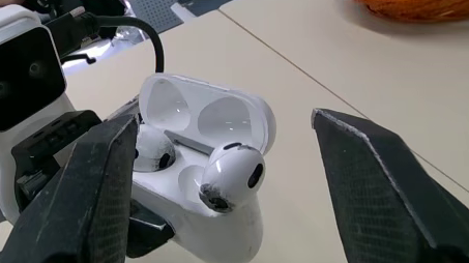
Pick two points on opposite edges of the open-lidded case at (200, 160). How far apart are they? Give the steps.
True size: about 6.1 cm
Edge pixels: (189, 250), (211, 85)
Size in pixels = sqrt((211 - 189)^2 + (250 - 85)^2) = 166 px
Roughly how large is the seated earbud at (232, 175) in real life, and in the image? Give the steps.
True size: about 2.3 cm
Edge pixels: (216, 212), (246, 146)
Size in pixels = sqrt((246 - 216)^2 + (212 - 146)^2) = 72 px
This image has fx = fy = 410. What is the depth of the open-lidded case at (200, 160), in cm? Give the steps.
Depth = focal length * true size / size in pixels = 410 * 6.1 / 166 = 15.1 cm
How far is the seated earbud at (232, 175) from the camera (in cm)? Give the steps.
Depth = focal length * true size / size in pixels = 410 * 2.3 / 72 = 13.1 cm
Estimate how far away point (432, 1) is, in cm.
45.7
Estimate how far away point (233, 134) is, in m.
0.14
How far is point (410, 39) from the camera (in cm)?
48.1
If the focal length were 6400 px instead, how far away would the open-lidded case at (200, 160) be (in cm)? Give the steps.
Depth = focal length * true size / size in pixels = 6400 * 6.1 / 166 = 235.2 cm
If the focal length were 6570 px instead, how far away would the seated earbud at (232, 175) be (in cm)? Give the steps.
Depth = focal length * true size / size in pixels = 6570 * 2.3 / 72 = 209.9 cm
